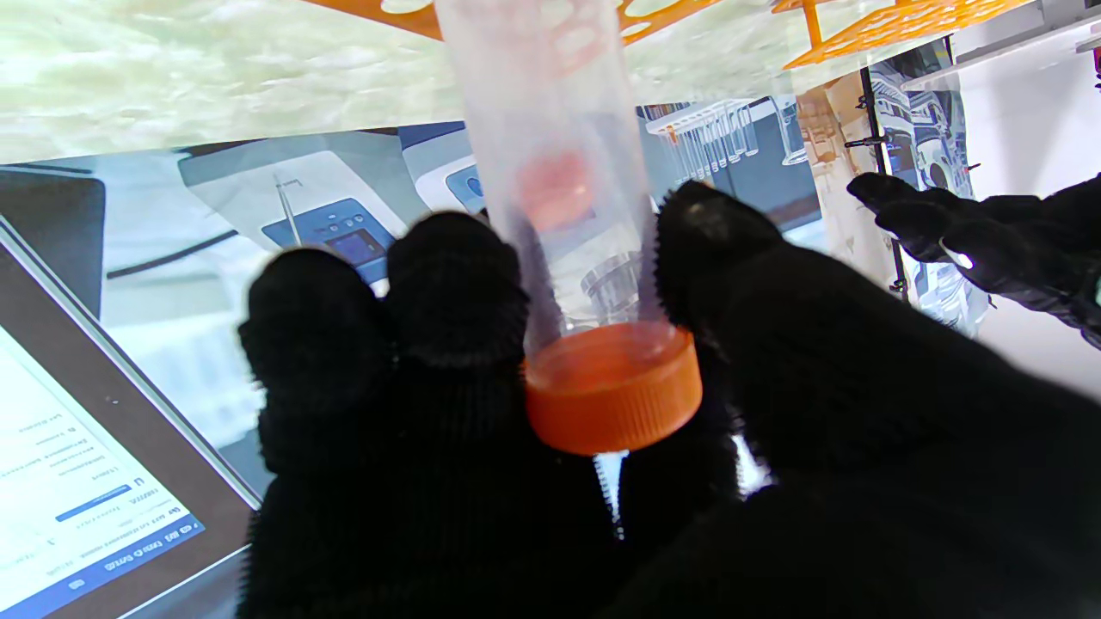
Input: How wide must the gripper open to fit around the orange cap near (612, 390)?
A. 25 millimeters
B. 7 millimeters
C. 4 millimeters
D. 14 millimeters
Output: A.
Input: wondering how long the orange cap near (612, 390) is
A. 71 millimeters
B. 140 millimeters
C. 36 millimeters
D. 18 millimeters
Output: C.
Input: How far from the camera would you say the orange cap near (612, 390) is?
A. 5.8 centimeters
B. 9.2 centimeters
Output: B.
